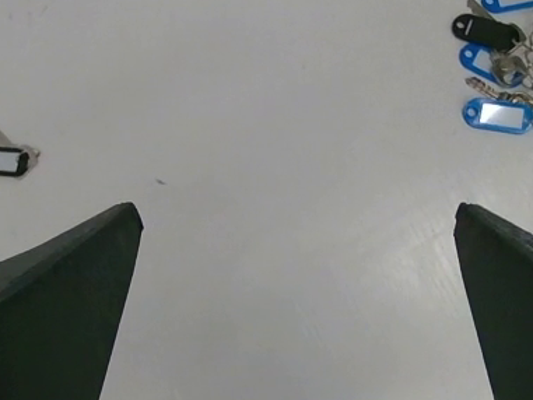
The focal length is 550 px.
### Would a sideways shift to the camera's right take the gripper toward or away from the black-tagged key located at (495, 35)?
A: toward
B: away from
A

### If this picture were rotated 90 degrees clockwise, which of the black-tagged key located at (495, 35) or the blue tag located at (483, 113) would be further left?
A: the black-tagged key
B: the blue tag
B

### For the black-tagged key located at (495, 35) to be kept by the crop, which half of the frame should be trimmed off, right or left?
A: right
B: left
B

